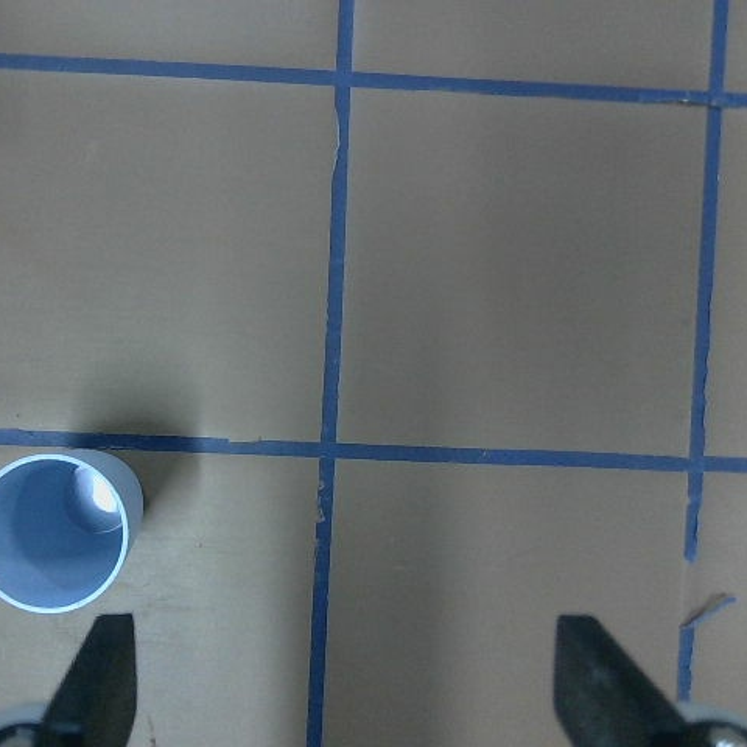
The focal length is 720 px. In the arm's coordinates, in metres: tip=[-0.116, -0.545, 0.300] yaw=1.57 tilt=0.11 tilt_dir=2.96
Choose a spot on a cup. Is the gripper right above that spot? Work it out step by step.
Cup: pixel (58, 533)
Where the gripper would land: (295, 464)
Offset right in the picture ~ -0.147 m
Offset up in the picture ~ -0.039 m
Picture right, in the arm's axes = (cos(yaw), sin(yaw)) = (cos(1.57), sin(1.57)) = (0.001, 1.000)
Picture up, in the arm's axes = (-sin(yaw), cos(yaw)) = (-1.000, 0.001)
Move = offset right * picture right + offset up * picture up = -0.147 * (0.001, 1.000) + (-0.039) * (-1.000, 0.001) = (0.039, -0.147) m
Goal = tip + move = (-0.116, -0.545) + (0.039, -0.147) = (-0.077, -0.692) m
Length of the move = sqrt(0.039**2 + (-0.147)**2) = 0.152 m
Lined up (within 0.02 m)? 0.152 >= 0.02, so no
